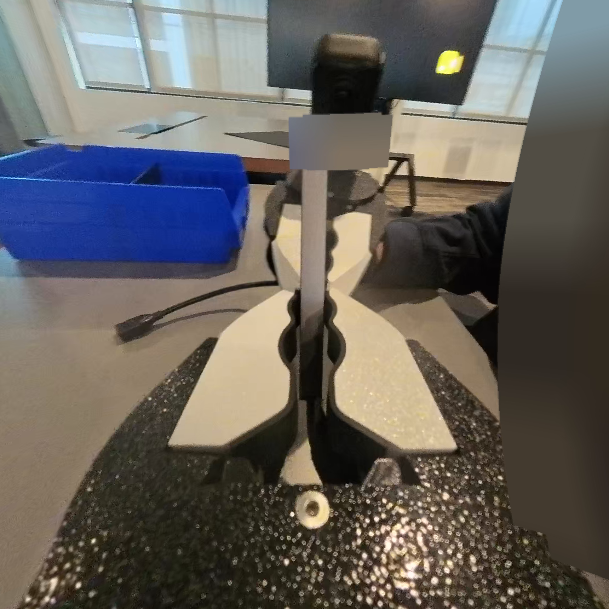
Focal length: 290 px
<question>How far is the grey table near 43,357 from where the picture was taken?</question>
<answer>24.7 cm.</answer>
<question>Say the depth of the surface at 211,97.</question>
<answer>341.1 cm.</answer>
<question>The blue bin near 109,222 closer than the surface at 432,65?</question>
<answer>Yes.</answer>
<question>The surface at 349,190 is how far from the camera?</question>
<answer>22.2 cm.</answer>
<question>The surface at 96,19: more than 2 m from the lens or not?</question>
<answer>Yes.</answer>
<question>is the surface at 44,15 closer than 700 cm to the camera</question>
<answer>Yes.</answer>
